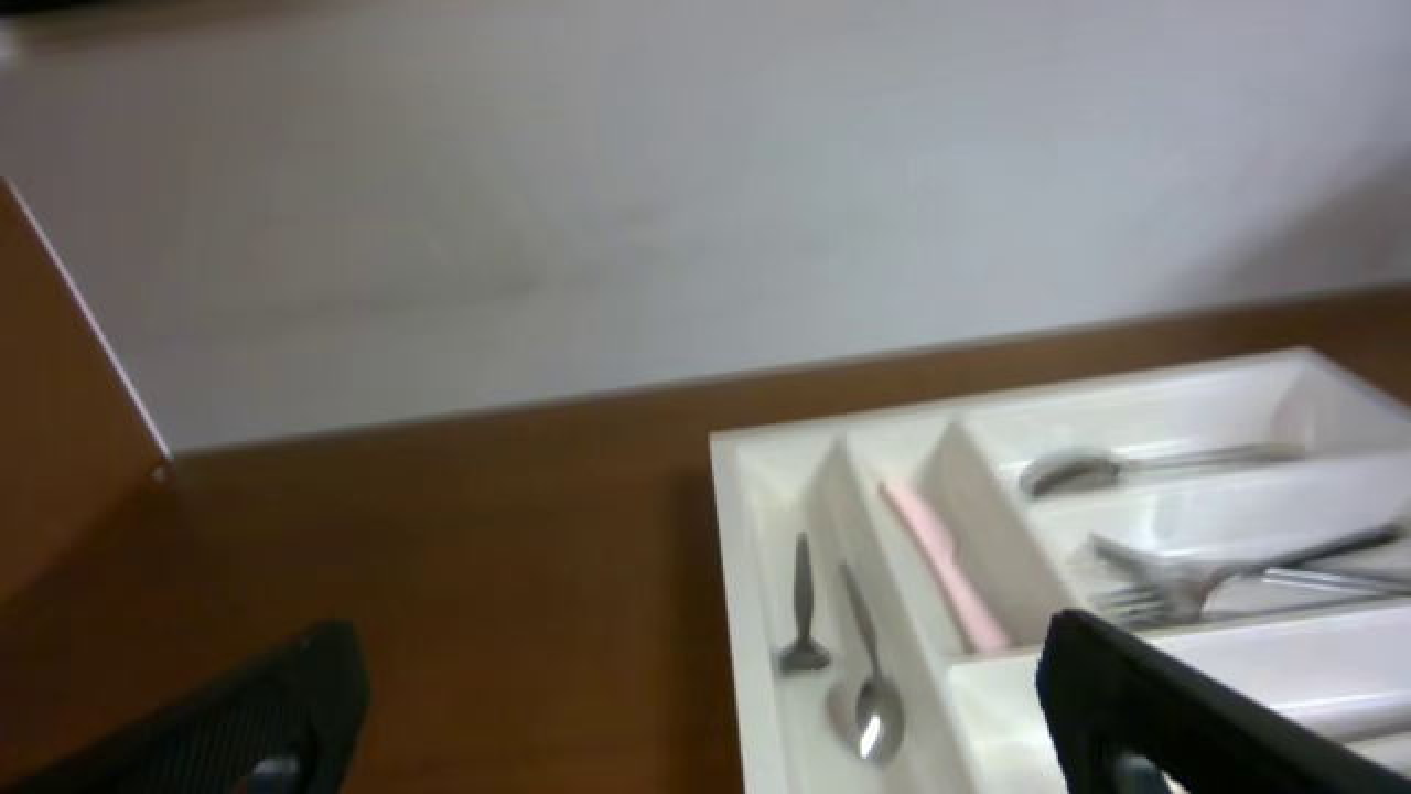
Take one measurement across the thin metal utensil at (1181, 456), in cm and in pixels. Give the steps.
True span ≈ 18.4 cm
Edges: (1021, 478), (1283, 443)
Apparent span = √((1283 − 1021)² + (478 − 443)²) = 264 px
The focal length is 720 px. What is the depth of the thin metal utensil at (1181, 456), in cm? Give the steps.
Depth = focal length × true span ÷ apparent span = 720 × 18.4 ÷ 264 = 50.2 cm
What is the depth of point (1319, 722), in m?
0.326
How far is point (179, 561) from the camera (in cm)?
54.8
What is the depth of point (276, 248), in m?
0.614
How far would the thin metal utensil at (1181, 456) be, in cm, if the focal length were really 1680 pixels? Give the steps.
Depth = focal length × true span ÷ apparent span = 1680 × 18.4 ÷ 264 = 117.1 cm
